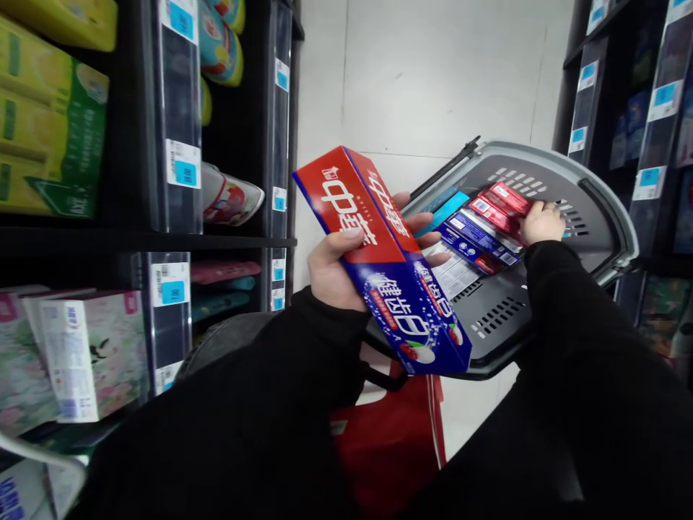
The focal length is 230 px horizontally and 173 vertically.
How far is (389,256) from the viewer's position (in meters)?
0.157

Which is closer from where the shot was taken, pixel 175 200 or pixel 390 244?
pixel 390 244

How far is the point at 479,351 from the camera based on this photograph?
1.234 feet

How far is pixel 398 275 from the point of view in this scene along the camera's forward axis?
15.9cm

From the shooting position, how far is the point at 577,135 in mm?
484

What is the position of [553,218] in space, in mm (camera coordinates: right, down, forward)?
(376, -103, 346)

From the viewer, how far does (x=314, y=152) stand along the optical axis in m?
0.754

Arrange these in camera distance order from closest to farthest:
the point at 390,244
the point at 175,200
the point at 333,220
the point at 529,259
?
1. the point at 390,244
2. the point at 333,220
3. the point at 529,259
4. the point at 175,200

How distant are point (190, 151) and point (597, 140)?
0.886 metres

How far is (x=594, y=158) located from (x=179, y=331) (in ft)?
3.361

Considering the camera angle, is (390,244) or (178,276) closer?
(390,244)

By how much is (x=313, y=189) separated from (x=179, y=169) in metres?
0.327

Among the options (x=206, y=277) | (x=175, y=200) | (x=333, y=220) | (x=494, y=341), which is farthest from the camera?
(x=206, y=277)

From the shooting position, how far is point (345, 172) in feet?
0.527

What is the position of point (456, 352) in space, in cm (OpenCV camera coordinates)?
(7.6, 8.6, 15.0)

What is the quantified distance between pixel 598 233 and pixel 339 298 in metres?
0.484

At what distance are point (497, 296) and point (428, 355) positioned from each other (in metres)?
0.429

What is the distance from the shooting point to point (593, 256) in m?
0.331

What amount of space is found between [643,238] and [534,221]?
239 mm

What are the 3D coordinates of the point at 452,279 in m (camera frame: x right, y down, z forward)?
(0.295, 0.072, 0.607)

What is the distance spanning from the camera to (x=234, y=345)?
248mm

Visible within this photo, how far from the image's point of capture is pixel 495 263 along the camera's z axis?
547 millimetres

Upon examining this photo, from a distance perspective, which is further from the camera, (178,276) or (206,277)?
(206,277)
